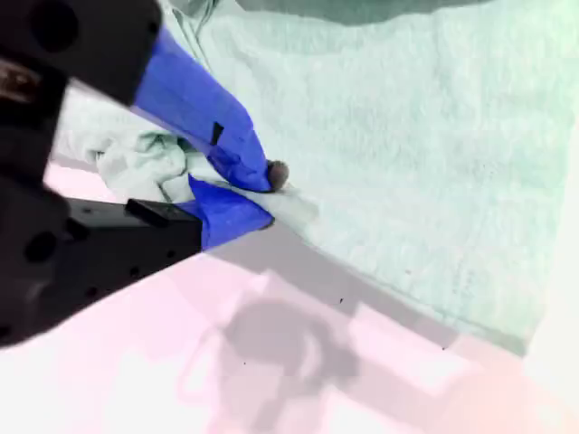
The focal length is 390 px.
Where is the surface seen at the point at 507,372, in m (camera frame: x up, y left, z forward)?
(-0.059, -0.065, 0.132)

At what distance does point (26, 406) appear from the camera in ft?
0.894

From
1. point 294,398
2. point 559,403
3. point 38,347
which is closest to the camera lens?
point 559,403

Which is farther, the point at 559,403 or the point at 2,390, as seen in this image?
the point at 2,390

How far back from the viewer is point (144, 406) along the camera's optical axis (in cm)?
21.8

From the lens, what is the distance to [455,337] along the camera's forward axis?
141mm

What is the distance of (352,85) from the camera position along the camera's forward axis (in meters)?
0.151

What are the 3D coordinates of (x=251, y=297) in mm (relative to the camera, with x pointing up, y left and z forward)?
(-48, 29, 192)

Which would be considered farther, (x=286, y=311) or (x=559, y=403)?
(x=286, y=311)

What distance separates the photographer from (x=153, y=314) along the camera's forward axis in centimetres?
22.6

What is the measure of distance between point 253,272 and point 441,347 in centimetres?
9.3

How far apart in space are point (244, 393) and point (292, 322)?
45 mm

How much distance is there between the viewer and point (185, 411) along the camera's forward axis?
20.3 centimetres

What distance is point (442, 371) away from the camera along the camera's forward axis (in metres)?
0.142

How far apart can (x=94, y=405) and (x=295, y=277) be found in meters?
0.164

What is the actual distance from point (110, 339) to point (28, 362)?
9.1 centimetres

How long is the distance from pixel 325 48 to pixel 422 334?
0.132 meters

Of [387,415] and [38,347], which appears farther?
[38,347]

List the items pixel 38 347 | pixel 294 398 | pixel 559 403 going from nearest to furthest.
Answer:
pixel 559 403, pixel 294 398, pixel 38 347

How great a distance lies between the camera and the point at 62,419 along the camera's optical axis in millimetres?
251

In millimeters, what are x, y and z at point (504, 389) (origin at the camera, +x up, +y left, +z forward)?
(-65, -64, 131)

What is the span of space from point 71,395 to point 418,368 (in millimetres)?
225

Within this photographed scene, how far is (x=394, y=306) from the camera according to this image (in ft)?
0.504
